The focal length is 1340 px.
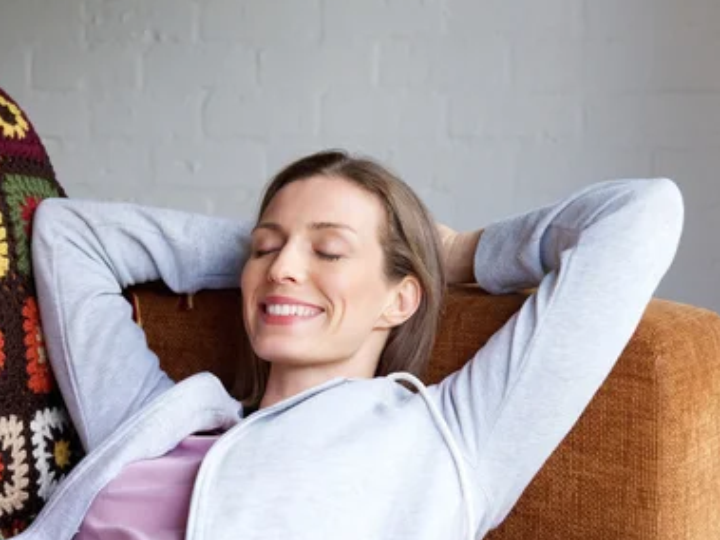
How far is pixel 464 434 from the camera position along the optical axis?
133 cm

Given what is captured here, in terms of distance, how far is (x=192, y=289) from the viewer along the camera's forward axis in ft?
5.38

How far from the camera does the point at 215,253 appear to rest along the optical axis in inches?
64.2

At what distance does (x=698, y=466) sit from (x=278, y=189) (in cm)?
55

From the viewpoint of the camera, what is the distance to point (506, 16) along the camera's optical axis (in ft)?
8.34

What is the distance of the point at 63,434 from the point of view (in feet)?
5.08

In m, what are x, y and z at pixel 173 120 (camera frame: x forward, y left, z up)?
(2.81, 0.39, 0.31)

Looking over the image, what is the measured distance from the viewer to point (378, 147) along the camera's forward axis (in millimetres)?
2645

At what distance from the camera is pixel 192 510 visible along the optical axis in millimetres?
1237

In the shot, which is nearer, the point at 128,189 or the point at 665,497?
the point at 665,497

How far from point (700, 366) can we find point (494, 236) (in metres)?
0.27

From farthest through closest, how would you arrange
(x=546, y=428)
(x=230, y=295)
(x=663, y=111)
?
(x=663, y=111), (x=230, y=295), (x=546, y=428)

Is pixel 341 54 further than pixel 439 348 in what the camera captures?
Yes

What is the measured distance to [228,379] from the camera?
5.40ft

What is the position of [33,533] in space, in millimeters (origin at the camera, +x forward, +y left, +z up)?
(1359, 335, -270)

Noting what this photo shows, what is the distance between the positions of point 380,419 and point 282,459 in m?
0.11

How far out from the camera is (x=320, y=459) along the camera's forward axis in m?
1.27

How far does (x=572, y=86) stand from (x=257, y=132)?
646mm

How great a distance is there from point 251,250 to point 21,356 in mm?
288

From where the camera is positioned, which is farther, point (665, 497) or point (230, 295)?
point (230, 295)

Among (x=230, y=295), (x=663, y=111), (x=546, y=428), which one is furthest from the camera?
(x=663, y=111)

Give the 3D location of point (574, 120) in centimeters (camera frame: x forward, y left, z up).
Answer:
(252, -40, 28)

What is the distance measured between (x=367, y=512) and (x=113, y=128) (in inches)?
70.3
